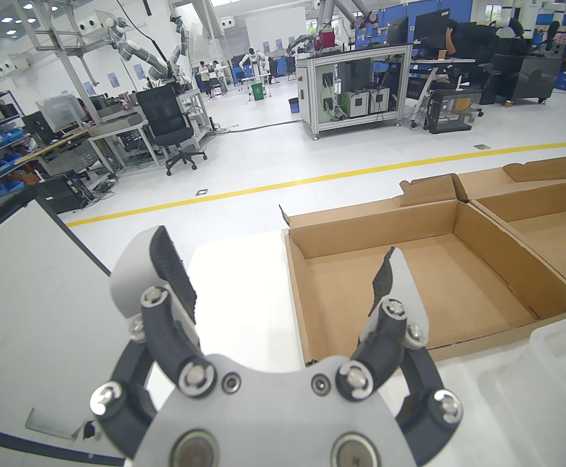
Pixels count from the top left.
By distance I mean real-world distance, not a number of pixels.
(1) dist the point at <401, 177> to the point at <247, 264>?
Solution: Around 1.95 m
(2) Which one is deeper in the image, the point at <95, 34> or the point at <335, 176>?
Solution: The point at <95, 34>
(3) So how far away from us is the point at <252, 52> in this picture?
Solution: Around 5.50 m
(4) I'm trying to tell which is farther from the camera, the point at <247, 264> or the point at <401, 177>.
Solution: The point at <401, 177>
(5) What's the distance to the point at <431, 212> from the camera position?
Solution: Around 0.37 m
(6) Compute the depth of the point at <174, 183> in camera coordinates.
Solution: Around 2.66 m
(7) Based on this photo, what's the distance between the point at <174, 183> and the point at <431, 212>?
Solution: Around 2.85 m
